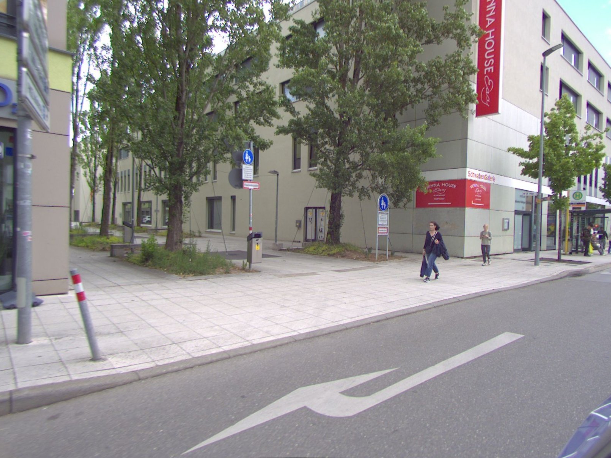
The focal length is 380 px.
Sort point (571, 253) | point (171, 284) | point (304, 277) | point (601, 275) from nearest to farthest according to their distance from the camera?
point (171, 284), point (304, 277), point (601, 275), point (571, 253)

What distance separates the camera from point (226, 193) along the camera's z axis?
104ft

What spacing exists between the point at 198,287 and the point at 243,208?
22.1 m

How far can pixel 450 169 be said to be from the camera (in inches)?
679

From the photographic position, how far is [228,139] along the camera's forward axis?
1042 centimetres

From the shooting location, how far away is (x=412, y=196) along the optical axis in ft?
51.3

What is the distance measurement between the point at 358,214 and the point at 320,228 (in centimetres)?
330

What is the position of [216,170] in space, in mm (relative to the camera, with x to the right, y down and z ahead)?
(-7723, -4908, 32753)

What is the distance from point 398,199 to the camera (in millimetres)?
15727

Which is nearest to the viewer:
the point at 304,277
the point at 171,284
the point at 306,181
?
the point at 171,284

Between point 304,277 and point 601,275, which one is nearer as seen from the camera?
point 304,277

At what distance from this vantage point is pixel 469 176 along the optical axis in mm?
17518

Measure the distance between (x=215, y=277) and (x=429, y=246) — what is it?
585 centimetres

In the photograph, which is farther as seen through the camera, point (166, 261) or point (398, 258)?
point (398, 258)

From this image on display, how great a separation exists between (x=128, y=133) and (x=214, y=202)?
21473mm

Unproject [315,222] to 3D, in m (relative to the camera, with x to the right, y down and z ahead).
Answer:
(0.61, -0.39, 23.98)

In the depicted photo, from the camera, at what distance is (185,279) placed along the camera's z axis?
29.0ft

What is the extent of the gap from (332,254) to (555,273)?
7.95 m

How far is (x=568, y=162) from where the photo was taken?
52.6 feet

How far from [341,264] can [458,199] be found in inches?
277

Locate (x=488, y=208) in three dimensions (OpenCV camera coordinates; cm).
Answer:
(864, -95, 1804)

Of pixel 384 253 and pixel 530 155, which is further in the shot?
pixel 530 155

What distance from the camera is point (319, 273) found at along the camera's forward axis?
11.1 metres
